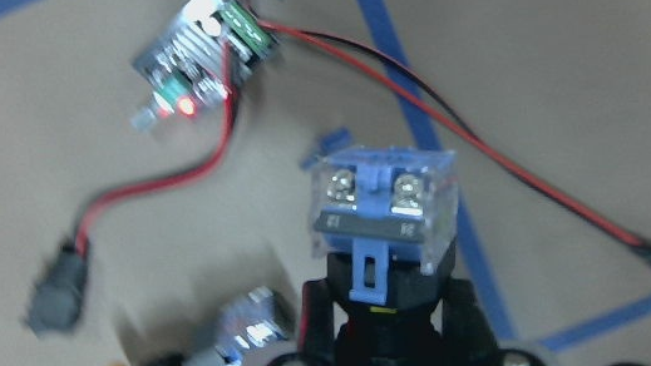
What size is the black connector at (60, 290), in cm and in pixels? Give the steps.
True size ≈ 3.6 cm
Endpoints: (49, 331), (72, 248)
Apparent size = √((72 - 49)² + (331 - 248)²) = 86 px
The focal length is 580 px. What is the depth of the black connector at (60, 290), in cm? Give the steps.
Depth = focal length · true size / apparent size = 580 · 3.6 / 86 = 24.3 cm
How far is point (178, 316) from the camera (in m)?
0.262
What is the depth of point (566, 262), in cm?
26.4
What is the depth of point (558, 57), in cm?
24.8
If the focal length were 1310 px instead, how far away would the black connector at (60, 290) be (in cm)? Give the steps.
Depth = focal length · true size / apparent size = 1310 · 3.6 / 86 = 54.8 cm
